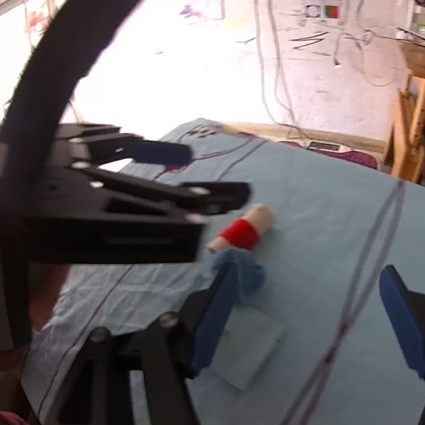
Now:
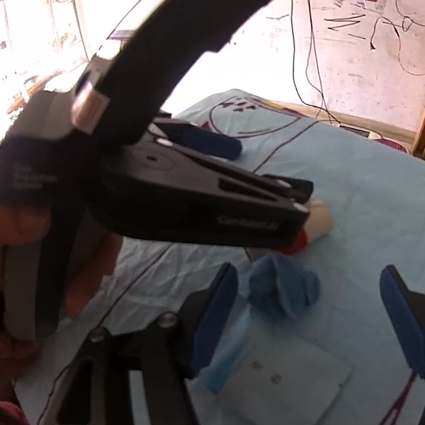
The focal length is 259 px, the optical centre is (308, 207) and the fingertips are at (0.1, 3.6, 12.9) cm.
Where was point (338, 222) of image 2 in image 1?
[277, 218]
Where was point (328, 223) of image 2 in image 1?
[270, 220]
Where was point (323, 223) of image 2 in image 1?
[265, 220]
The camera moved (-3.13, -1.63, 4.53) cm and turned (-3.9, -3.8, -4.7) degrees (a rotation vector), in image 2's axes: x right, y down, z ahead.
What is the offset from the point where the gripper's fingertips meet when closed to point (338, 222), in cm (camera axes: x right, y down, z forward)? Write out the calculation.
Same point in image 1: (277, 218)
Lens distortion: small
Corrected for the turn = (277, 218) rotated by (3.9, 3.8, 4.7) degrees = (294, 199)
Disparity in x = 294 − 338 = -44 px
Pixels from centre = 294 − 308 = -14 px
Depth = (focal length × move right − pixels from centre × move ahead) ÷ disparity = (259 × (-3.13) − (-14) × 4.53) ÷ (-44) = (-810.67 − (-63.42)) ÷ (-44) = -747.25 ÷ (-44) = 17.0 cm
Right of the camera = (x − centre x) × depth ÷ focal length = (338 − 308) × 17.0 ÷ 259 = 2.0 cm
Down from the camera = (y − centre y) × depth ÷ focal length = (222 − 207) × 17.0 ÷ 259 = 1.0 cm
From the fingertips = (right, down, depth) − fingertips = (2.0, 1.0, 17.0) − (0.1, 3.6, 12.9) = (1.9, -2.6, 4.1) cm
Between the fingers? no
